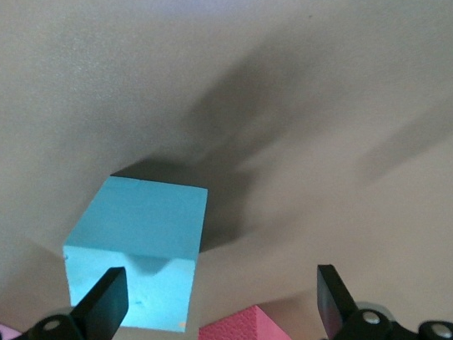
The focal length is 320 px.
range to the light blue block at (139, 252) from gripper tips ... 4.2 cm.
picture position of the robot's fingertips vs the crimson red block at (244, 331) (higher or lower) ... Higher.
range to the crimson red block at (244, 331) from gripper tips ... 11.6 cm.
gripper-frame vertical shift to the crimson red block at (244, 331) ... Down: 8.8 cm.
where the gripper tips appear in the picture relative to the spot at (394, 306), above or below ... Above.
